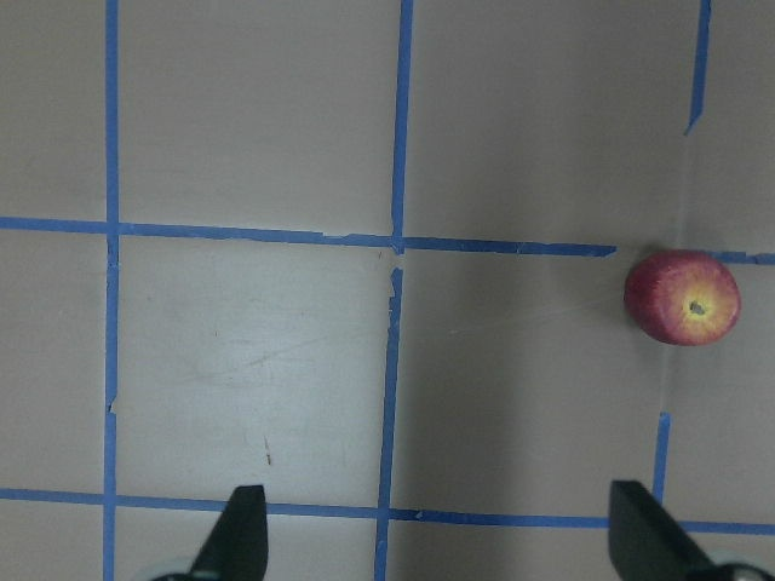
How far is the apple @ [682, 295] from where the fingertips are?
around 329 millimetres

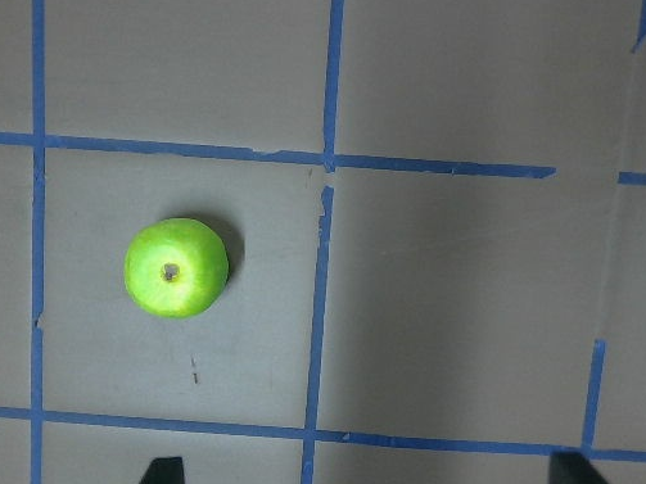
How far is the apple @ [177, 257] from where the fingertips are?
around 298 millimetres

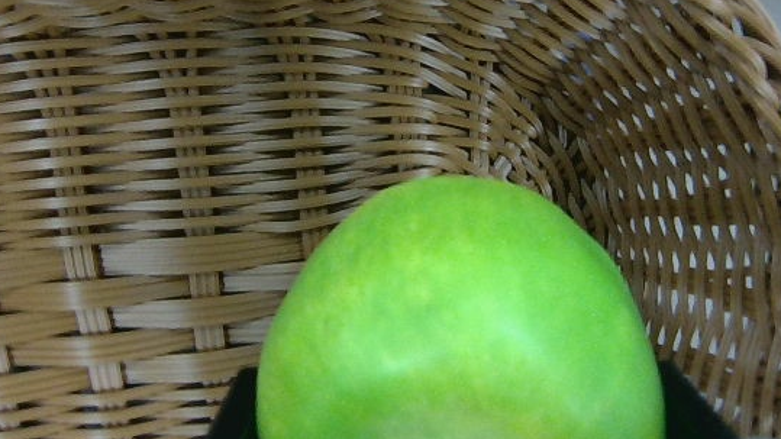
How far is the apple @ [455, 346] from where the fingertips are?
around 46 millimetres

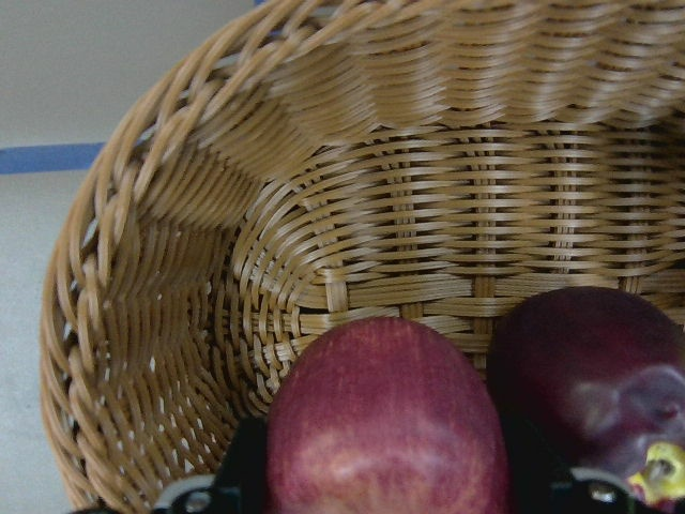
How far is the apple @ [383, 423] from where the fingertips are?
around 48 millimetres

